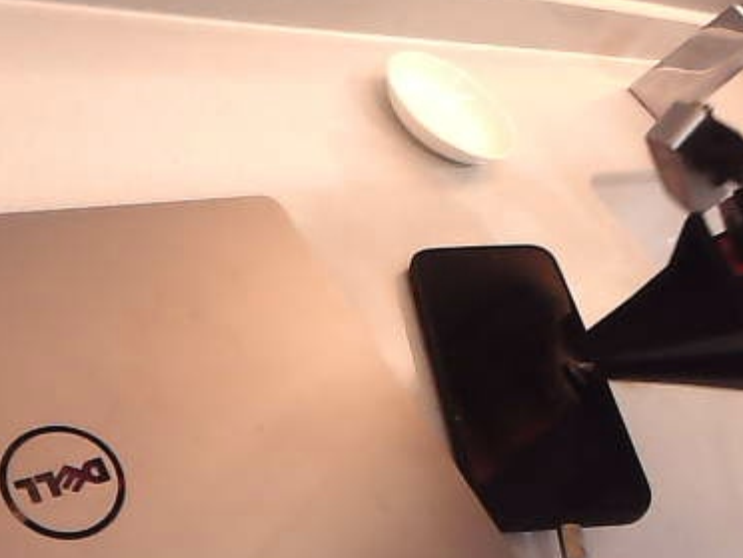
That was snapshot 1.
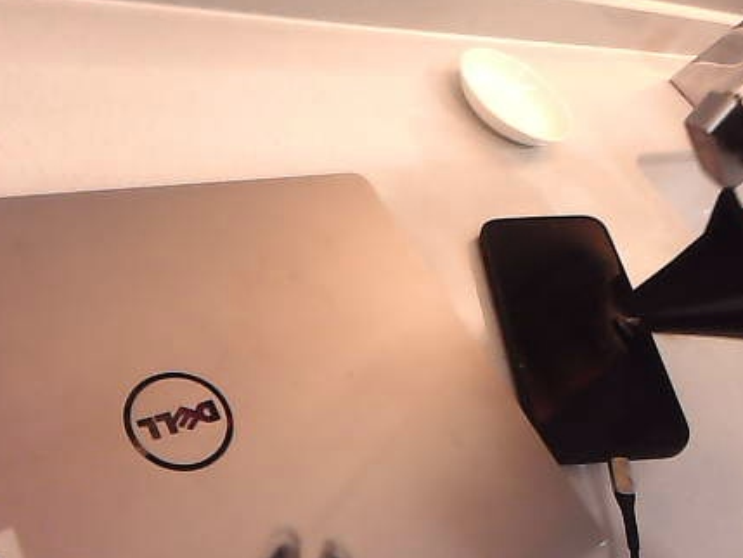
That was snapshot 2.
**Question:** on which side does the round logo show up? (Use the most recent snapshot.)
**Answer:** Left

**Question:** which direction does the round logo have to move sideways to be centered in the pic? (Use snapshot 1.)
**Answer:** Right

